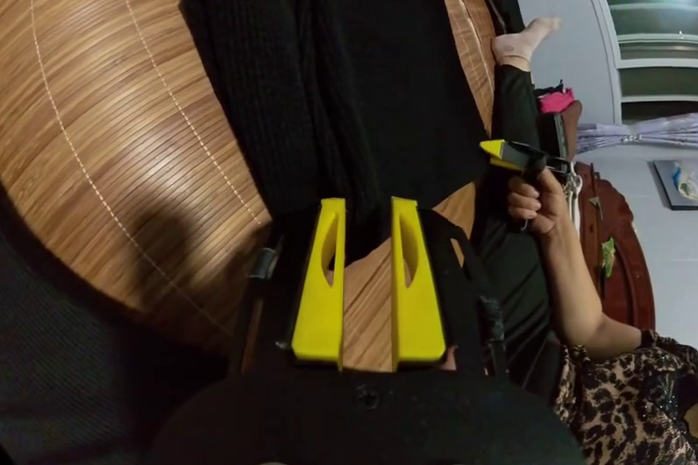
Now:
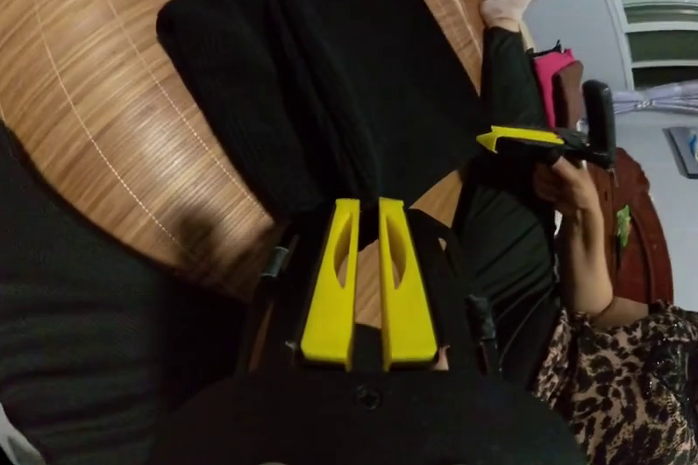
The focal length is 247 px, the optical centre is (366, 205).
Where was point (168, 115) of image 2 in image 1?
[196, 154]
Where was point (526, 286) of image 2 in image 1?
[532, 325]
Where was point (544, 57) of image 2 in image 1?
[548, 96]
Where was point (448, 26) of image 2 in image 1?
[469, 64]
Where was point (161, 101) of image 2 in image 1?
[187, 134]
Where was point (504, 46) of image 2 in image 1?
[516, 85]
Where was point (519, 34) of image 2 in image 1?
[528, 73]
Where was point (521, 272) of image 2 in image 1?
[527, 312]
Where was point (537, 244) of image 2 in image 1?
[542, 284]
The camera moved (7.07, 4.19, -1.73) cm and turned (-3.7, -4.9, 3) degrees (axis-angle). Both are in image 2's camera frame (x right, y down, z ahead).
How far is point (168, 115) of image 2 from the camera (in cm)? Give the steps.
Match in image 1: (196, 154)
Lens distortion: too large to triangulate
Estimated depth ≈ 17.4 cm
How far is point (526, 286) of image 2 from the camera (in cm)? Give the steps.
Match in image 1: (532, 325)
Lens distortion: too large to triangulate
Estimated depth ≈ 38.4 cm
